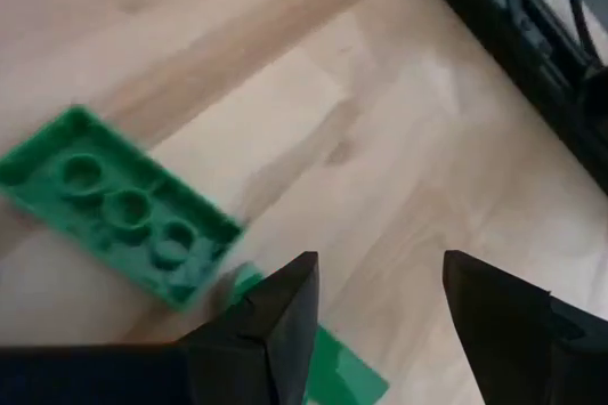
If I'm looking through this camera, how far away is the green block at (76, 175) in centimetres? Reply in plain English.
Approximately 10.9 cm.
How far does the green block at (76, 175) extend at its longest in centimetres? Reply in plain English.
I'd guess 6.4 cm.
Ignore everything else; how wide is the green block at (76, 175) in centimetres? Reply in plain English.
Roughly 3.1 cm.
